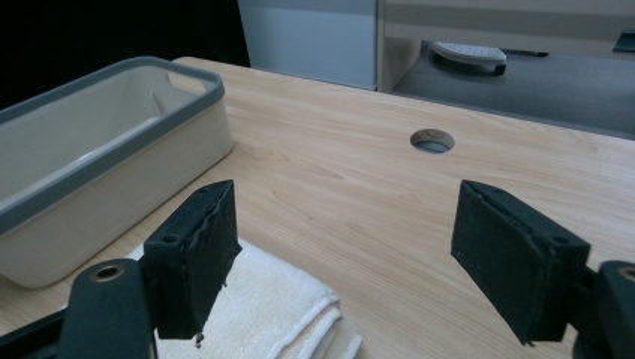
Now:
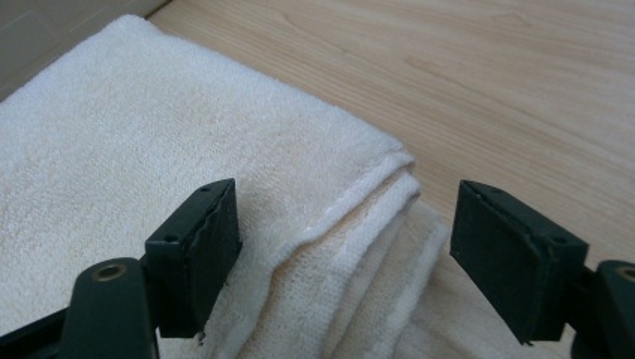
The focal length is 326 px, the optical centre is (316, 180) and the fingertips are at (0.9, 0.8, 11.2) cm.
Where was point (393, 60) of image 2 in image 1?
[339, 225]
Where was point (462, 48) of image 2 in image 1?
[381, 217]
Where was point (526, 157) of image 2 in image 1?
[415, 289]
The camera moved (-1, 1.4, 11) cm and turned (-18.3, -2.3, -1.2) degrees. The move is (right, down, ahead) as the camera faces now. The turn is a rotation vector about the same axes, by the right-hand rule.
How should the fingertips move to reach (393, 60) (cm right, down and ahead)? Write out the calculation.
Same point in image 1: (339, 225)
Lens distortion: small
Without the rotation = (339, 225) rotated by (18.3, 2.3, 1.2) degrees = (353, 121)
Parallax in y = 121 − 60 = 61 px
Pixels from centre = 121 − 180 = -59 px
Depth = (focal length × move down − pixels from centre × move ahead) / parallax = (326 × 1.4 − (-59) × 11) / 61 = (456.4 − (-649)) / 61 = 1105.4 / 61 = 18.1 cm
Right of the camera = (x − centre x) × depth / focal length = (393 − 316) × 18.1 / 326 = 4.3 cm
Down from the camera = (y − centre y) × depth / focal length = (60 − 180) × 18.1 / 326 = -6.7 cm
From the fingertips = (right, down, depth) − fingertips = (4.3, -6.7, 18.1) − (0.9, 0.8, 11.2) = (3.4, -7.5, 6.9) cm
If I closed now, would that point be between the fingertips? no
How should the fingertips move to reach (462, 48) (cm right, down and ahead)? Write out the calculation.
Same point in image 1: (381, 217)
Lens distortion: small
Without the rotation = (381, 217) rotated by (18.3, 2.3, 1.2) degrees = (396, 113)
Parallax in x = 396 − 462 = -66 px
Pixels from centre = 396 − 316 = 80 px
Depth = (focal length × move right − pixels from centre × move ahead) / parallax = (326 × (-1) − 80 × 11) / (-66) = (-326 − 880) / (-66) = -1206 / (-66) = 18.3 cm
Right of the camera = (x − centre x) × depth / focal length = (462 − 316) × 18.3 / 326 = 8.2 cm
Down from the camera = (y − centre y) × depth / focal length = (48 − 180) × 18.3 / 326 = -7.4 cm
From the fingertips = (right, down, depth) − fingertips = (8.2, -7.4, 18.3) − (0.9, 0.8, 11.2) = (7.3, -8.2, 7.1) cm
If I closed now, would that point be between the fingertips? no
